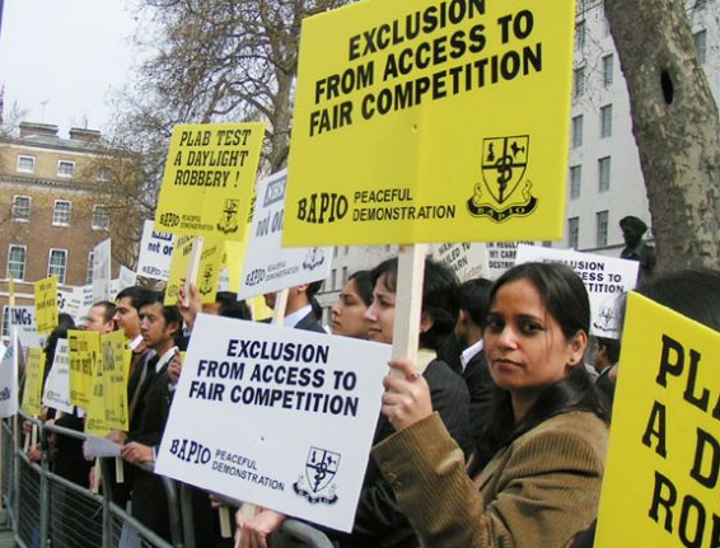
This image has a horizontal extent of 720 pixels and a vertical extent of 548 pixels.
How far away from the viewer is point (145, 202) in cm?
3149

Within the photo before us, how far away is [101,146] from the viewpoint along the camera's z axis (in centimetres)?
3647

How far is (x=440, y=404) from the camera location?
2974mm

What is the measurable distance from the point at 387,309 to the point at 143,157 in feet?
82.1

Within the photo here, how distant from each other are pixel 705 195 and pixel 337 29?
5185 mm

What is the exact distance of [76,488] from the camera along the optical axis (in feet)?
17.3

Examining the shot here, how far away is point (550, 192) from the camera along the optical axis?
209 cm

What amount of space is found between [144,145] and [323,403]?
2683cm

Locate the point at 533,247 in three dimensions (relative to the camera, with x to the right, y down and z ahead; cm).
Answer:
(121, -19, 692)

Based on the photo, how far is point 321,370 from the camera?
2.65 meters

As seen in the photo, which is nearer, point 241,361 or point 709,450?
point 709,450

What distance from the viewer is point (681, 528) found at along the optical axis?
4.20ft

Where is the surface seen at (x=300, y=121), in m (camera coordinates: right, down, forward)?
(-0.17, -0.44, 2.86)

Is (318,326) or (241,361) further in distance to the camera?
(318,326)

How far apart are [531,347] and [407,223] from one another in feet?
1.38

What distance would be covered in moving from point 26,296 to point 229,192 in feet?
205

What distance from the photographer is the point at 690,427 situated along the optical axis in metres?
1.28

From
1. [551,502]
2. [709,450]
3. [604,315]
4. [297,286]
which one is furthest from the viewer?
[604,315]

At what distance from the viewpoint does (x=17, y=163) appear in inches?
2711

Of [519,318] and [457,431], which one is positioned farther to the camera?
[457,431]

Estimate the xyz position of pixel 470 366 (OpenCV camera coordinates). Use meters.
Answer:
(0.44, 0.37, 3.95)

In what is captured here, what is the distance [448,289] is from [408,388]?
1.50m

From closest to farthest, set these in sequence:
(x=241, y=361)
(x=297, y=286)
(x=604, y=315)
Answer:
(x=241, y=361)
(x=297, y=286)
(x=604, y=315)
